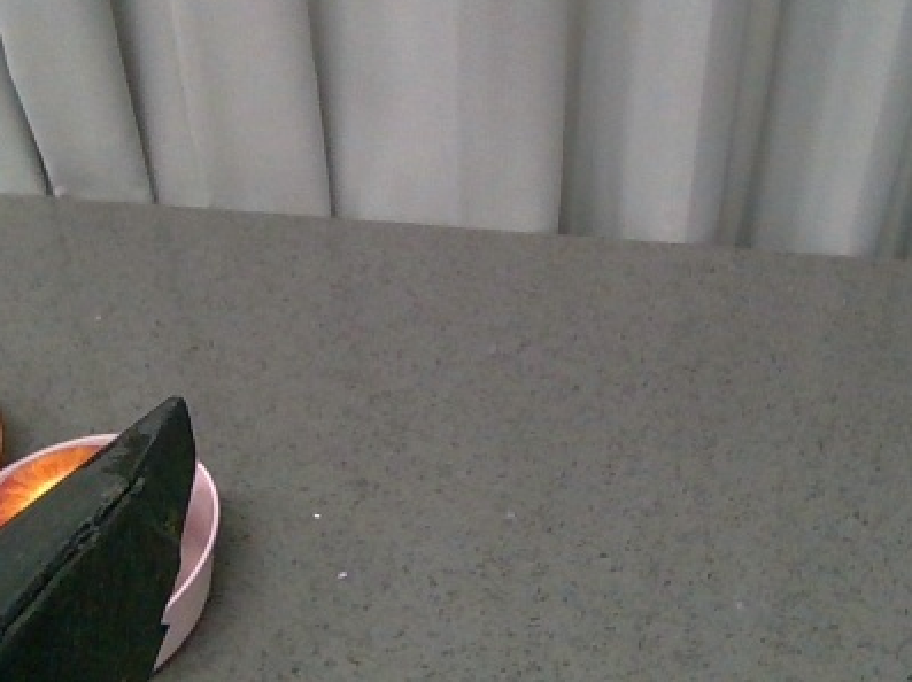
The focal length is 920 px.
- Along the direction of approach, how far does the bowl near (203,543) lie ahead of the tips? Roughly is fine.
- 20 centimeters
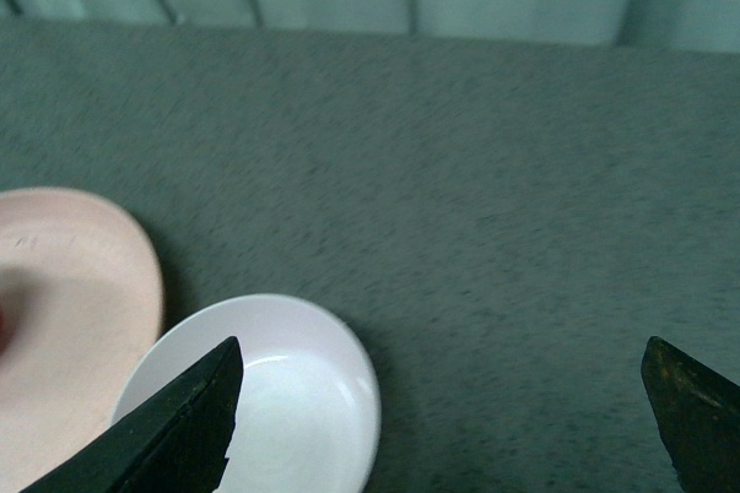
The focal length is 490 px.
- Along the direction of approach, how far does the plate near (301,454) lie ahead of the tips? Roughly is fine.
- 8 centimeters
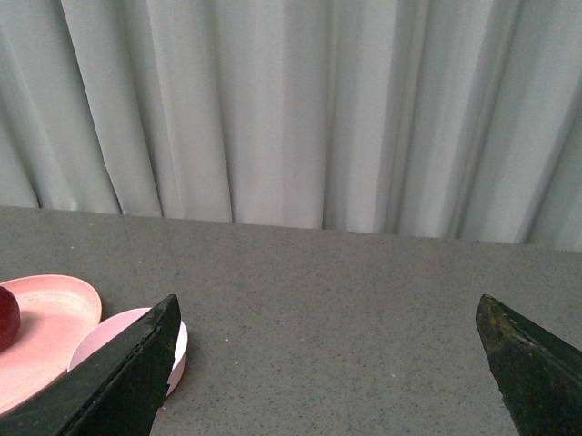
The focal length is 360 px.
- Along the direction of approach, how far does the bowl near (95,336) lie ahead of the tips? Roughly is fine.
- 21 centimeters
